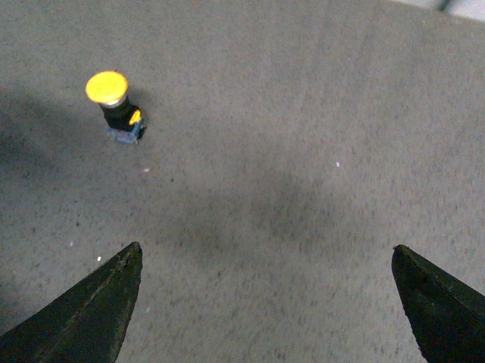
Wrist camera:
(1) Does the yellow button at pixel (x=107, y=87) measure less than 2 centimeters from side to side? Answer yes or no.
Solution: No
